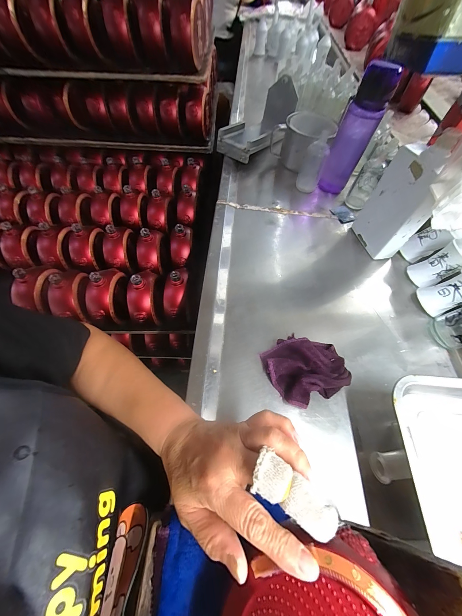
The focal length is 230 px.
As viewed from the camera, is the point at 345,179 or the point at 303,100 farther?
the point at 303,100

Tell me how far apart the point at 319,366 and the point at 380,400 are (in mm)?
107

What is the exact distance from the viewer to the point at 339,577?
5.88 inches

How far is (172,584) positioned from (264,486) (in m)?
0.127

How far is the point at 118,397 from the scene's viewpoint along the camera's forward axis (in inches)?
10.35

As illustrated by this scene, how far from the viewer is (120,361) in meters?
0.295

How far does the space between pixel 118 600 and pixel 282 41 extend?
5.984ft

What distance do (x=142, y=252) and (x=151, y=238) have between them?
4.9cm

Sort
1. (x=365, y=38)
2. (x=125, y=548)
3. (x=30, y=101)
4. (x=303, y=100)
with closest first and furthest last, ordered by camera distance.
(x=125, y=548)
(x=30, y=101)
(x=303, y=100)
(x=365, y=38)

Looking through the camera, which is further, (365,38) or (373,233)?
(365,38)

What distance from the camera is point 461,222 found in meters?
0.307

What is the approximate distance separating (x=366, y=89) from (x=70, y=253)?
2.540 ft

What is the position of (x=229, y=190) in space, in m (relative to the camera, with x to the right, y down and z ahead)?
(-0.003, -0.286, 0.557)

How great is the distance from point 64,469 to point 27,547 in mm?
42

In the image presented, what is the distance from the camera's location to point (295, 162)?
61.0cm

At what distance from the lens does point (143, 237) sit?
582 mm

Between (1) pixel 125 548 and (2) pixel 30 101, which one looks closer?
(1) pixel 125 548

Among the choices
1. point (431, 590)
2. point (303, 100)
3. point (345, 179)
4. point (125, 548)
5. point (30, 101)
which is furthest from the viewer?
point (303, 100)

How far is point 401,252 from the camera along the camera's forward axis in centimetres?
48.9

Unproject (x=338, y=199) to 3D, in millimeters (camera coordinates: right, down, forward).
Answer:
(282, -283, 601)

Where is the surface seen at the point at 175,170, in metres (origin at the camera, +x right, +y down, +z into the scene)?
(-0.184, -0.457, 0.766)

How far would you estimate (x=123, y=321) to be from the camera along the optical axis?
0.560 metres

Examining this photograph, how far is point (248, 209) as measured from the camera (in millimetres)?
537
